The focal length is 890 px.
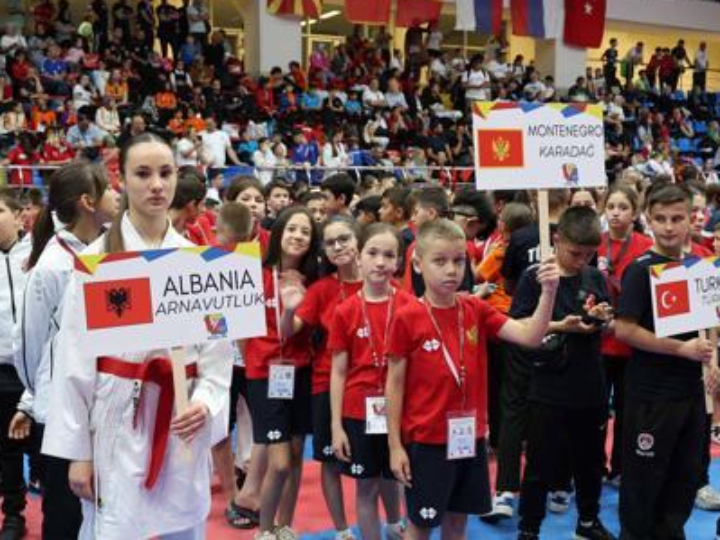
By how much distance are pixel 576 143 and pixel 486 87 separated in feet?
59.5

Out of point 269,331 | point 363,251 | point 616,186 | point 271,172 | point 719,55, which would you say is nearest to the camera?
point 363,251

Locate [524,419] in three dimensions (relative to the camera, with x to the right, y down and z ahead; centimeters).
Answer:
(89, 82, 492)

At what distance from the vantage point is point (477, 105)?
12.5 feet

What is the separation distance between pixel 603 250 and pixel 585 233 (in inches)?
50.3

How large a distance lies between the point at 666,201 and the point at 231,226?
2.01 meters

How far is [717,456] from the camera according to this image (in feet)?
20.9

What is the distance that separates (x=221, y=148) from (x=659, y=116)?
12582 millimetres

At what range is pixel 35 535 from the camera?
458cm

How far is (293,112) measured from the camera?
17796mm

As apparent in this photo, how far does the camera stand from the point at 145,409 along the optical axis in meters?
2.81

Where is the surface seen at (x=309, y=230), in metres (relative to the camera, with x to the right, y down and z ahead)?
(-0.25, -0.19, 4.36)

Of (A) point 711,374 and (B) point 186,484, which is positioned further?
(A) point 711,374

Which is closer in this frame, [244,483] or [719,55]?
[244,483]

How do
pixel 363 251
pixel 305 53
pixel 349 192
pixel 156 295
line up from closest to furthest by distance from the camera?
pixel 156 295 < pixel 363 251 < pixel 349 192 < pixel 305 53

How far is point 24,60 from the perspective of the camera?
16.2 m

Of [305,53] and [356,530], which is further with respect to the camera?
[305,53]

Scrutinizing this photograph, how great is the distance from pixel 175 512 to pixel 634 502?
7.60ft

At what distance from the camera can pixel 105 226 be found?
345 cm

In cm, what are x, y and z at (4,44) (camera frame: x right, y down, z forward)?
(-671, -426, 1643)

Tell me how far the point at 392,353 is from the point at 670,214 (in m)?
1.54

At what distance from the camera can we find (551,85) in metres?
23.0

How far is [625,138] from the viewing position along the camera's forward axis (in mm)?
21495
